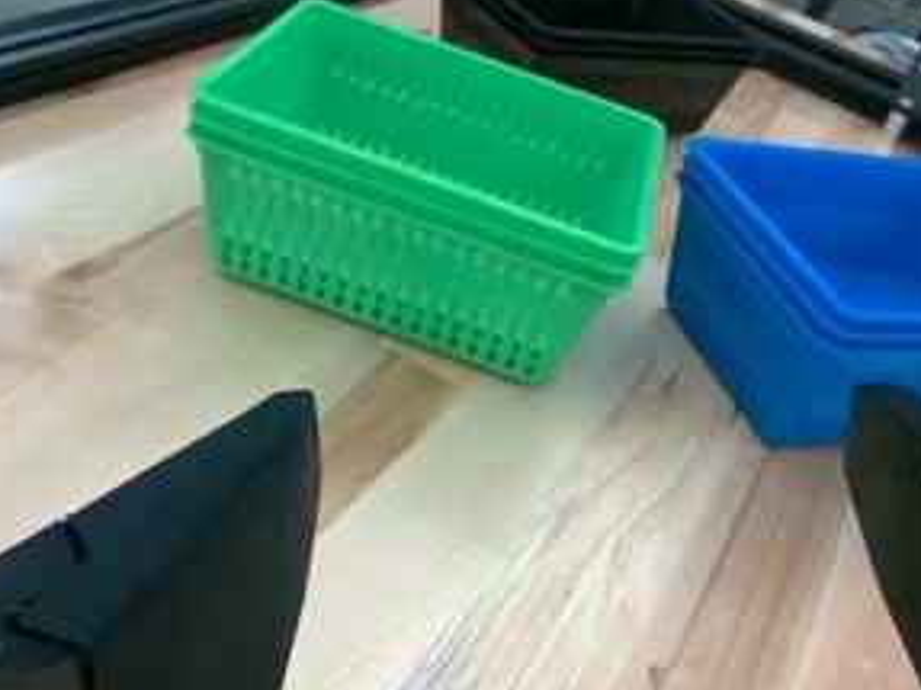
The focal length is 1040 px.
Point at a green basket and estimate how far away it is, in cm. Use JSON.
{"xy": [431, 184], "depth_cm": 32.4}
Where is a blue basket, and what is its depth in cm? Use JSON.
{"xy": [903, 258], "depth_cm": 46.0}
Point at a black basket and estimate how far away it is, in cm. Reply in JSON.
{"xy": [646, 46], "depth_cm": 52.7}
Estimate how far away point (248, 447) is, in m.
0.089
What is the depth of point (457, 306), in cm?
34.9
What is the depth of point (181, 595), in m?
0.071
